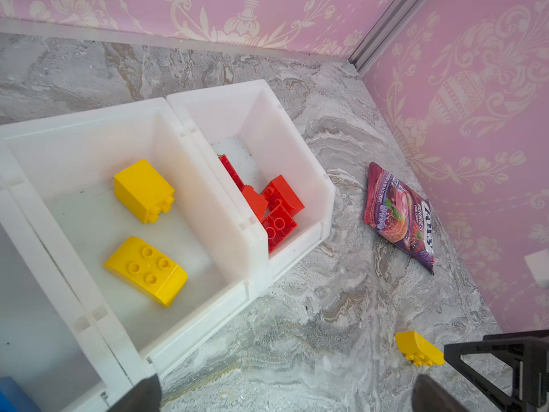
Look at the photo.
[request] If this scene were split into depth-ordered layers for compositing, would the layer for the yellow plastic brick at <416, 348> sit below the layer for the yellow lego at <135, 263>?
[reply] yes
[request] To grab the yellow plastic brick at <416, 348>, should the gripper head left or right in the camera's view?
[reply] right
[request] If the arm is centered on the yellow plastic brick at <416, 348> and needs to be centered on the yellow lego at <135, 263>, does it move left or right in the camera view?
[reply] left
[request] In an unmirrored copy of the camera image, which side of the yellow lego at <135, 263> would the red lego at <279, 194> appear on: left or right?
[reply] right
